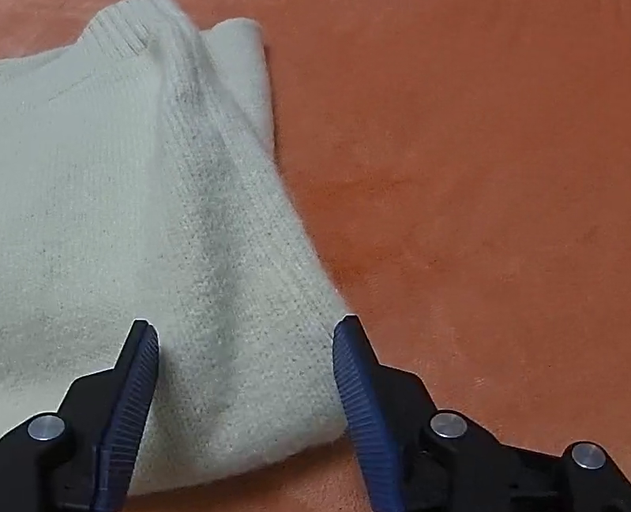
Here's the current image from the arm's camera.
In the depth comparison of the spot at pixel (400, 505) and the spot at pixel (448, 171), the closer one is the spot at pixel (400, 505).
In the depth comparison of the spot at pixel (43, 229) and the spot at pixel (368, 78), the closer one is the spot at pixel (43, 229).
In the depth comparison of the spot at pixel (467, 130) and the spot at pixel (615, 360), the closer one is the spot at pixel (615, 360).
